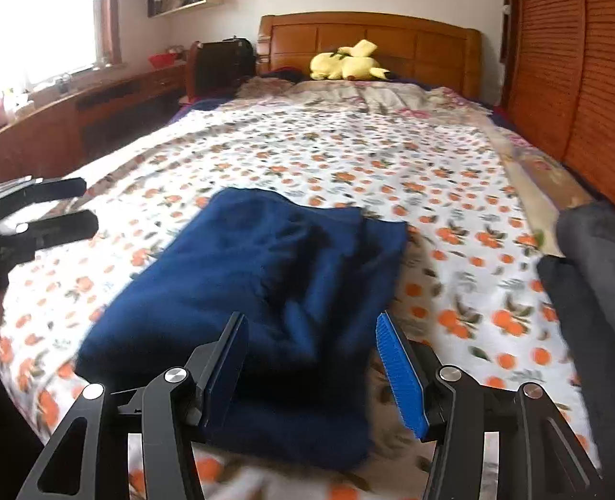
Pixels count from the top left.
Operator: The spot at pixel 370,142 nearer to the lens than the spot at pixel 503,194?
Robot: no
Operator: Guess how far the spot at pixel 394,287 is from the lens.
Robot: 29.0 centimeters
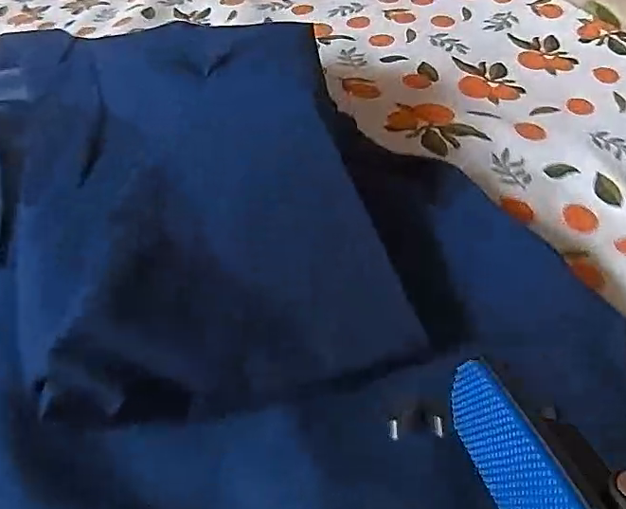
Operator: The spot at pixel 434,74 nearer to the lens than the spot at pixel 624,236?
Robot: no
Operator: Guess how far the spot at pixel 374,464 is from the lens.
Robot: 17.5 centimeters
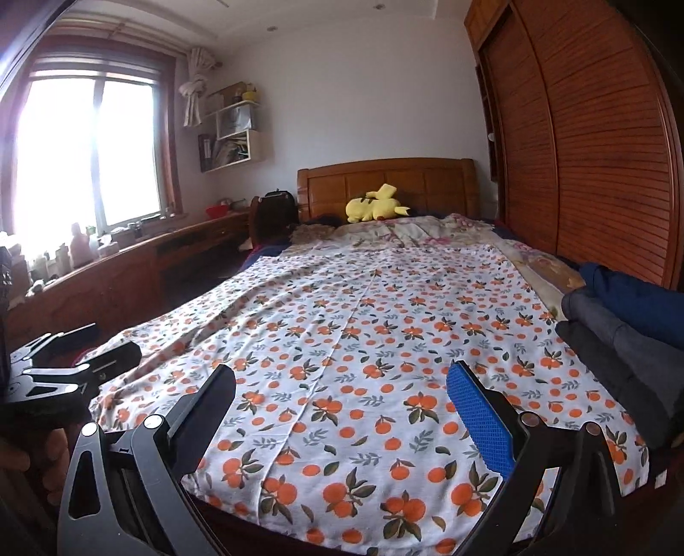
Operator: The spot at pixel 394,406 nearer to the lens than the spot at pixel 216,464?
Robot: no
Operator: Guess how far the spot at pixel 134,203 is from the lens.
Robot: 147.0 centimeters
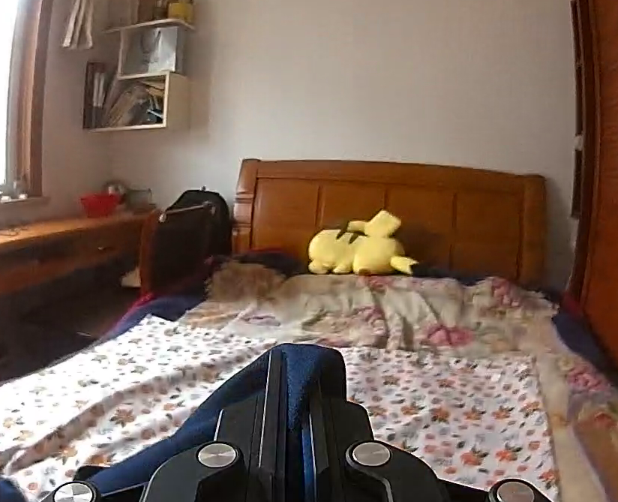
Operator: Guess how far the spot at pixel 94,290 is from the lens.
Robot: 190.8 centimeters
